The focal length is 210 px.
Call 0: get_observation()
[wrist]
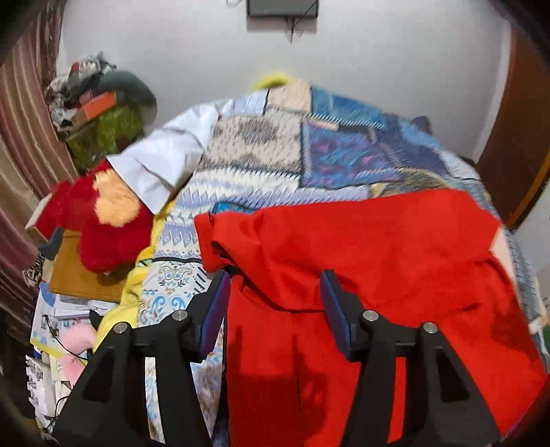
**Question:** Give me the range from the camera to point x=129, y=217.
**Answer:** 33.6 centimetres

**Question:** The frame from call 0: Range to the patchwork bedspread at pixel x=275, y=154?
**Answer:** 45.5 centimetres

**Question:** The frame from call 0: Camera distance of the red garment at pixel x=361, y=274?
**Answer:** 26.8 centimetres

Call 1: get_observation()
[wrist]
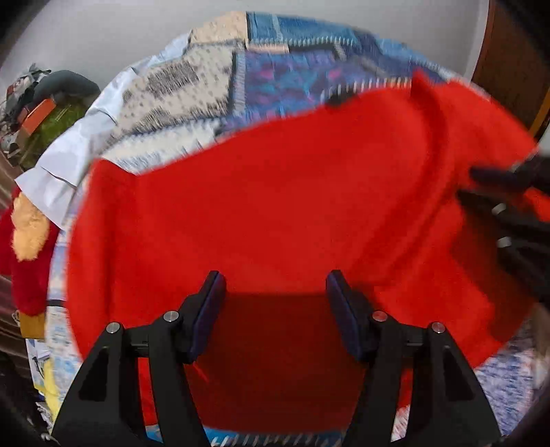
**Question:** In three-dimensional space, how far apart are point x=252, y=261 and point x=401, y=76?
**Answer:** 28.8 centimetres

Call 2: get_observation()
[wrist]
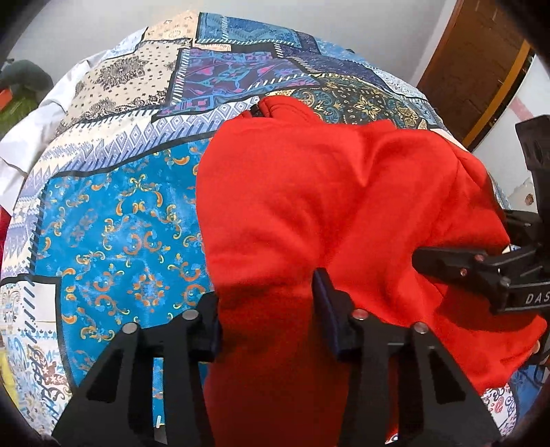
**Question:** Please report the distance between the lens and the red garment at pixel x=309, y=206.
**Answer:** 11.4 centimetres

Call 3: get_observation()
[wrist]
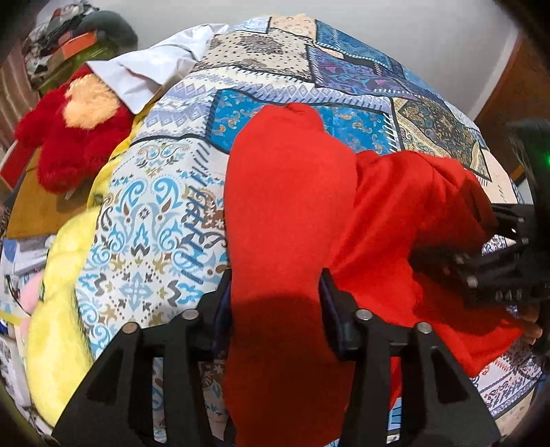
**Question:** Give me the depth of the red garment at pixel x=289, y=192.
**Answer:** 10.4 centimetres

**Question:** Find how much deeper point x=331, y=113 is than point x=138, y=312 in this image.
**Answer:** 16.4 centimetres

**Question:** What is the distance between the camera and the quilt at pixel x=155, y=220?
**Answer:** 12.4 centimetres

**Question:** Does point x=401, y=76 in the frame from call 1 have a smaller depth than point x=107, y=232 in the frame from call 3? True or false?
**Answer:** False

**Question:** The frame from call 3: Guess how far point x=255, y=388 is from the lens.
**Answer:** 7.5 centimetres

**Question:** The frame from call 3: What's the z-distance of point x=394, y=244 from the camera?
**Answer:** 13.6 centimetres

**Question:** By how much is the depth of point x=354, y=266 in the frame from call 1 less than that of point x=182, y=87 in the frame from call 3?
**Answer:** 13.4 centimetres

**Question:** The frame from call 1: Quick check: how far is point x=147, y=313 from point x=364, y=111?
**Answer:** 22.2 centimetres

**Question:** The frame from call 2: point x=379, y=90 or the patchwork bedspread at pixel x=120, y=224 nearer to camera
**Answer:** The patchwork bedspread at pixel x=120, y=224

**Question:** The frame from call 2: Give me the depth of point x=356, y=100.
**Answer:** 20.6 centimetres

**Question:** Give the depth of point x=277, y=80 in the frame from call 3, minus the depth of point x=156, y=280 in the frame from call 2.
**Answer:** 14.0 centimetres

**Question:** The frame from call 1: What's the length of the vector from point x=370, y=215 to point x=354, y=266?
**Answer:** 3.5 centimetres

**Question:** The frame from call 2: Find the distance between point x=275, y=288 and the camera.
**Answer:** 10.1 centimetres

